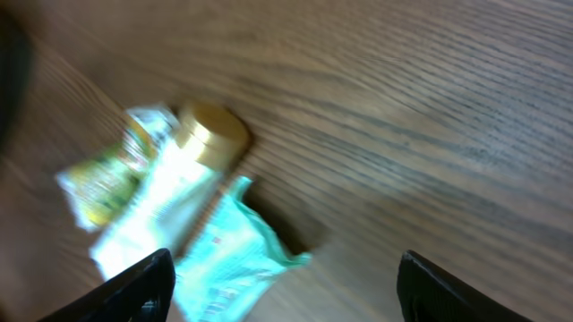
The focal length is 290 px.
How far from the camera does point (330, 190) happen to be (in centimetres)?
20.3

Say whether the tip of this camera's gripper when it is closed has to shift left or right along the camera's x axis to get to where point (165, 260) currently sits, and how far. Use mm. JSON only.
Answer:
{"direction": "left", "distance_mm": 37}

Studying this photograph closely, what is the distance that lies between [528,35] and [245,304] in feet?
0.826

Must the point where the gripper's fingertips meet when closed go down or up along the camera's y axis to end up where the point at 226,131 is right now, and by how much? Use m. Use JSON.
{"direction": "up", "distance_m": 0.054}

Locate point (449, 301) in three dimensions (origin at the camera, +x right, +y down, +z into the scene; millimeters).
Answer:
(38, 32, 65)

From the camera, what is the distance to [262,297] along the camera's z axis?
225mm

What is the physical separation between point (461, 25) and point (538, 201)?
10.8 centimetres

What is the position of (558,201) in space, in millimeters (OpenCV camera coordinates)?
(144, 22, 151)

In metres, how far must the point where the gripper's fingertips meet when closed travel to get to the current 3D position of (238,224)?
0.105

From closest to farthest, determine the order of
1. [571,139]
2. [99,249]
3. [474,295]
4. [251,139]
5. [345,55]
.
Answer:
[474,295] < [571,139] < [345,55] < [251,139] < [99,249]

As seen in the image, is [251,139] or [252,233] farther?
[251,139]

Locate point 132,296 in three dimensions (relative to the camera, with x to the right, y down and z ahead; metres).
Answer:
(-0.037, 0.034, 0.071)

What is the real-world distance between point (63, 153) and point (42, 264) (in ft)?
0.475

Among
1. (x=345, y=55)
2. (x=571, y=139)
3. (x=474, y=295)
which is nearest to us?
(x=474, y=295)

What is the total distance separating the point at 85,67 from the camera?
321mm

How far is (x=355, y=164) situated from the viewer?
0.642 feet

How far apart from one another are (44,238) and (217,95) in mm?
305

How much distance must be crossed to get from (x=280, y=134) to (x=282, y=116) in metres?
0.014

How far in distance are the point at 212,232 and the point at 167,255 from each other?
0.120 m

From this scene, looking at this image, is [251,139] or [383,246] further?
[251,139]

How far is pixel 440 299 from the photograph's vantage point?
69 mm

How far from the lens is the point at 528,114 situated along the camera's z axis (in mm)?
157

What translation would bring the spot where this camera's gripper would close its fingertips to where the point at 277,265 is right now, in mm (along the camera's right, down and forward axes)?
(-4, 34, 94)

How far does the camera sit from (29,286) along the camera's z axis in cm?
37.0

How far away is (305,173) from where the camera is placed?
0.211m

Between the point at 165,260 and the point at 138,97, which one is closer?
the point at 165,260

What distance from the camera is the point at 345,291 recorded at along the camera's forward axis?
19.8cm
